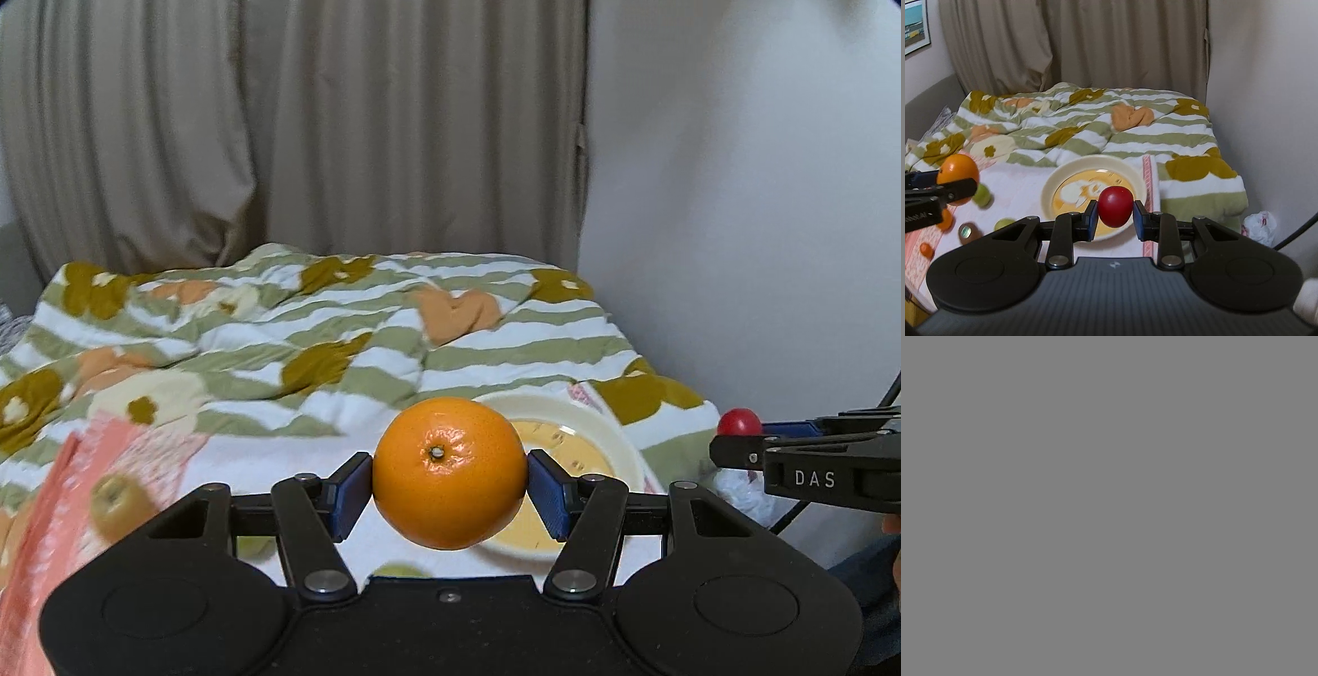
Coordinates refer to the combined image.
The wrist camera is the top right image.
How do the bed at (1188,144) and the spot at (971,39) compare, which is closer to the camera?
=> The bed at (1188,144).
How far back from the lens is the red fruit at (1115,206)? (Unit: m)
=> 0.134 metres.
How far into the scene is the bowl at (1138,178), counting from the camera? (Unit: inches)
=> 14.4 inches.
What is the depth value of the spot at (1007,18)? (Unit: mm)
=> 977 millimetres.
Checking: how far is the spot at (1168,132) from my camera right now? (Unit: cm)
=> 84.0 centimetres.
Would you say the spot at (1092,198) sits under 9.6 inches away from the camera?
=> No.
